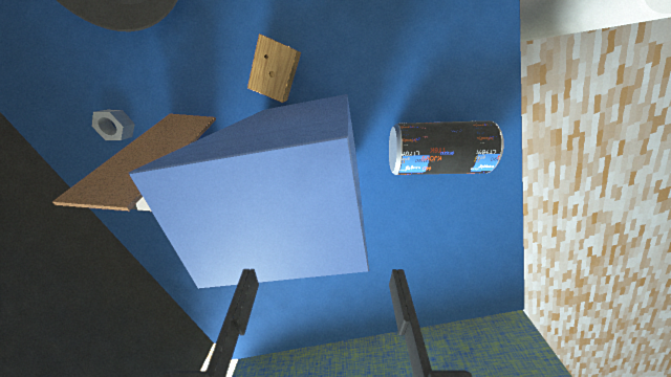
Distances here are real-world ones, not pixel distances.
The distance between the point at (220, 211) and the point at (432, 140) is 9.3 inches.
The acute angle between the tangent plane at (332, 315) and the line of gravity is 90 deg.
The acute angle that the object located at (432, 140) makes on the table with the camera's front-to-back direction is 83 deg.
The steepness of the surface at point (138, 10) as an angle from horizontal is 31 deg.
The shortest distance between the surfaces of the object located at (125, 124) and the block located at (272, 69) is 7.5 inches.
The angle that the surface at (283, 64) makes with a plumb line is 90 deg.
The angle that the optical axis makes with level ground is 64 deg.
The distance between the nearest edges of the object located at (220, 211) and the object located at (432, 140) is 1.8 inches.
